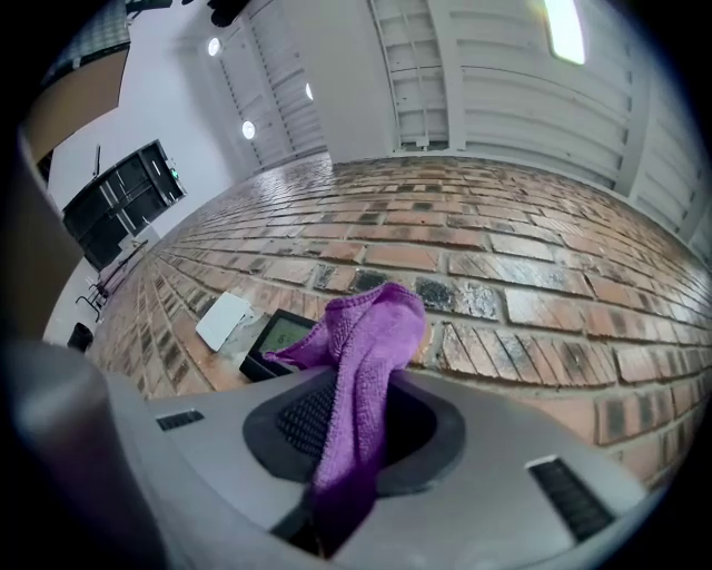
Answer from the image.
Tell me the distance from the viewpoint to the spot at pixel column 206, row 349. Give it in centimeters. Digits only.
19.6
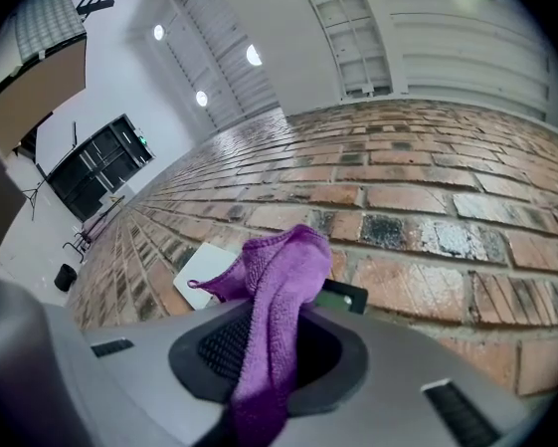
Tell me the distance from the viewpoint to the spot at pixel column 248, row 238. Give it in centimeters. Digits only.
22.3
